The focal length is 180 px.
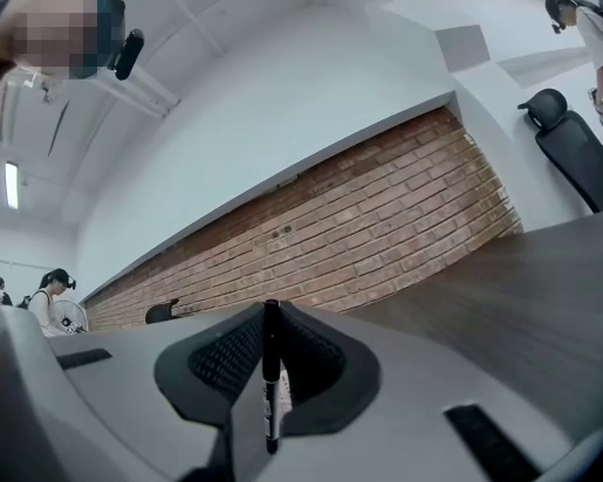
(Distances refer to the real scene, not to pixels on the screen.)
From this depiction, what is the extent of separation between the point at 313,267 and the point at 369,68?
1096 mm

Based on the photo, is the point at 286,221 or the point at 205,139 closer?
the point at 286,221

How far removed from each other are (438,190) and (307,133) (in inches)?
26.07

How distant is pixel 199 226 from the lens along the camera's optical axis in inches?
37.83

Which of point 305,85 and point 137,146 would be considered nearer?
point 305,85

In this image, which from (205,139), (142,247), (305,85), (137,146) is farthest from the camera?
(137,146)

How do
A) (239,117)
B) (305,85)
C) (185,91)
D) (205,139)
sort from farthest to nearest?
(185,91) → (205,139) → (239,117) → (305,85)

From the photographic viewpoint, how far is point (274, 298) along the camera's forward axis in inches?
33.97

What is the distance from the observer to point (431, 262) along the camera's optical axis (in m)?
0.683

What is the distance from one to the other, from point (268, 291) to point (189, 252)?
2.140ft

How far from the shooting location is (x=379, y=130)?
713 mm

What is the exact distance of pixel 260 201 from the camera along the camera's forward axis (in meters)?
0.941

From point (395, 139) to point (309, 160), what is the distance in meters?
0.456

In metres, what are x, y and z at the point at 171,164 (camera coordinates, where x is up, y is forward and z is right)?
(0.570, 1.045, -0.986)

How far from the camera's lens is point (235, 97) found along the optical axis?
0.920 meters

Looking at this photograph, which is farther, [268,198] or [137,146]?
[137,146]

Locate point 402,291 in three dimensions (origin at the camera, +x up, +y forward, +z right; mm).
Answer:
(-211, 680, 408)

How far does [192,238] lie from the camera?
42.08 inches

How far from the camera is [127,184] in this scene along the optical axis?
1.276m

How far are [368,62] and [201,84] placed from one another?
144.8cm

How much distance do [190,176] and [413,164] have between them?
4.222ft

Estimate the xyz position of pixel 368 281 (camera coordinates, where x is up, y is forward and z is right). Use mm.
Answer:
(-176, 751, 287)

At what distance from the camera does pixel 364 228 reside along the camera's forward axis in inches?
30.56
